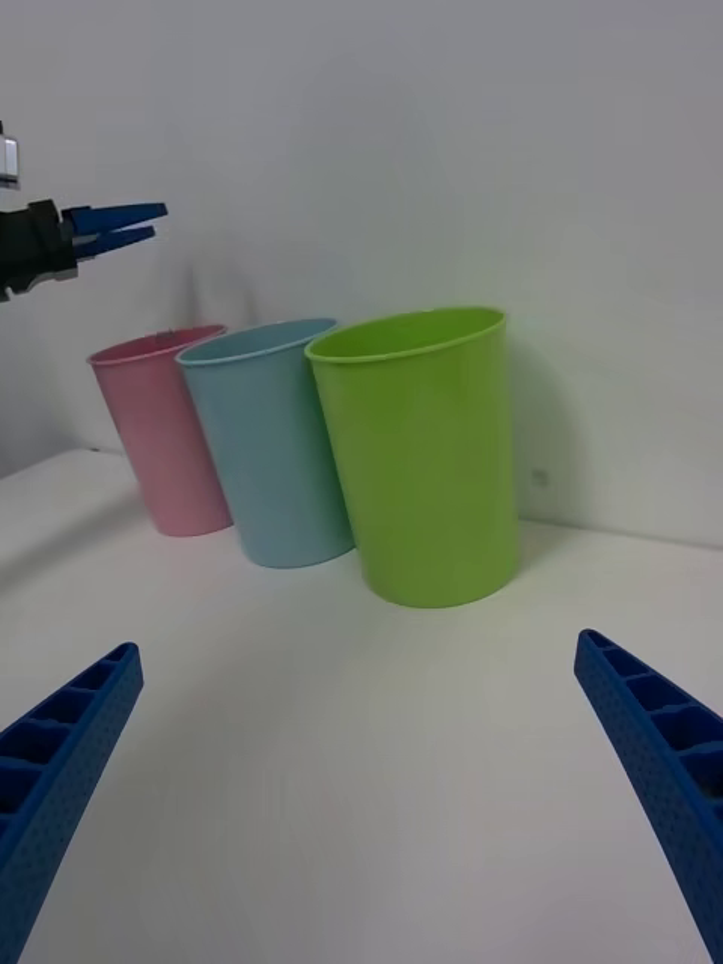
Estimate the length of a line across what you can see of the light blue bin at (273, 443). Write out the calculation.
Real size ≈ 26.0 cm
Edge pixels: (256, 329), (275, 568)
Size in the image = sqrt((275 - 256)^2 + (568 - 329)^2) = 240 px
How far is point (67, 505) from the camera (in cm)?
89.6
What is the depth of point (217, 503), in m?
0.71
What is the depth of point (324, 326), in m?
0.62
